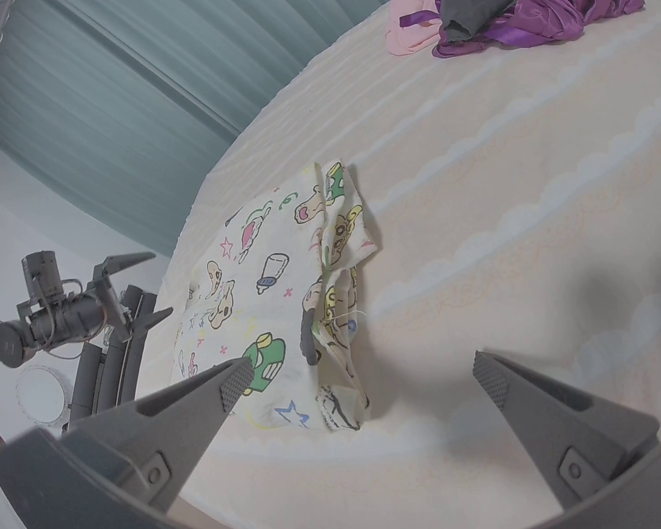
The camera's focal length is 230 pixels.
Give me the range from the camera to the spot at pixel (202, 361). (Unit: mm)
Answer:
192
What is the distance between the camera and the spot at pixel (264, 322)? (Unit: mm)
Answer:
164
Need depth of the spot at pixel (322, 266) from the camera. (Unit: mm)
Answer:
157
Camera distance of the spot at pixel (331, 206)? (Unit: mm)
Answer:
194
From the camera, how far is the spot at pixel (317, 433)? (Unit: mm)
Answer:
134
